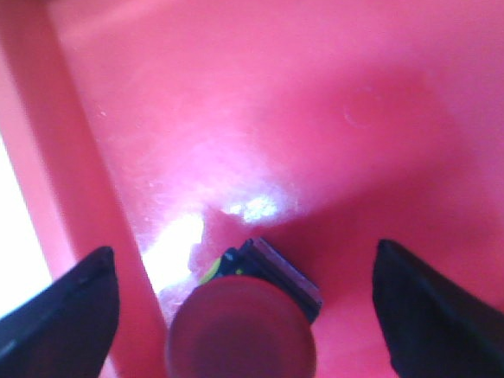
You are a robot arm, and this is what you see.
Shift needed to aim at the red button at 242,327, excluding any forward motion? Use mm. No need to be exact. Positive means left and up.
Answer:
[3, -1]
The red tray at 333,102 — how much sideways and how much up or down to line up? Use mm. No need to be exact. Count left and up as positive.
Answer:
[-34, 31]
Give the along-axis distance from the fingertip plane to the red tray at 333,102. Use mm. No need to be exact.
Answer:
77
